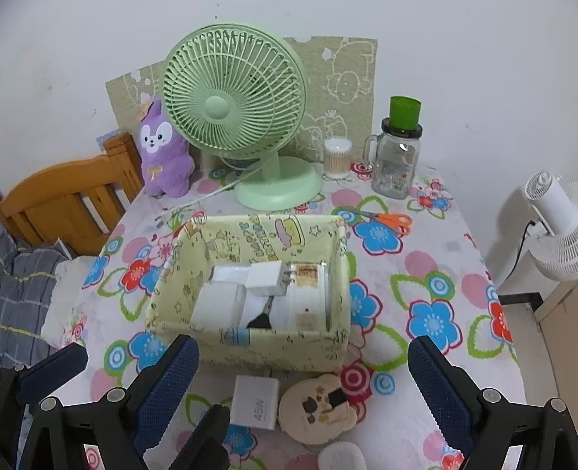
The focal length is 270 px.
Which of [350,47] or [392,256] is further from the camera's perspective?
[350,47]

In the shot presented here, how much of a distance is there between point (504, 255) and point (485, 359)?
2.455 ft

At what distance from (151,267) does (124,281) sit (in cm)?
5.6

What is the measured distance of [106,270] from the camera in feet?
1.389

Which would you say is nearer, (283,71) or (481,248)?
(283,71)

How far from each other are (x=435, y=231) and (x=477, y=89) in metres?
0.359

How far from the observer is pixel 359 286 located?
35.4cm

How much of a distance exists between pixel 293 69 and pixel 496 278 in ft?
2.561

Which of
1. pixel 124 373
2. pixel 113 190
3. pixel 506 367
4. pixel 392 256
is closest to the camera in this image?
pixel 506 367

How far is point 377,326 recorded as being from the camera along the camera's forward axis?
12.16 inches

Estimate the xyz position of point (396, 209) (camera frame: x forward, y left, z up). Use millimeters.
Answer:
(466, -195, 50)

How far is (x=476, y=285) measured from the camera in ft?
1.086

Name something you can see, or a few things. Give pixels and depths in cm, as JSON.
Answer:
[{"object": "fabric bin", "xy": [261, 349], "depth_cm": 22.8}]

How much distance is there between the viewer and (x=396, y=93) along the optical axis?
477mm

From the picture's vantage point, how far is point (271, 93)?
0.299 metres

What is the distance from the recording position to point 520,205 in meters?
0.605

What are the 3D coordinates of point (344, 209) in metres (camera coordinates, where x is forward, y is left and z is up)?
(0.473, -0.098, 0.046)

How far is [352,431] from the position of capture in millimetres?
222
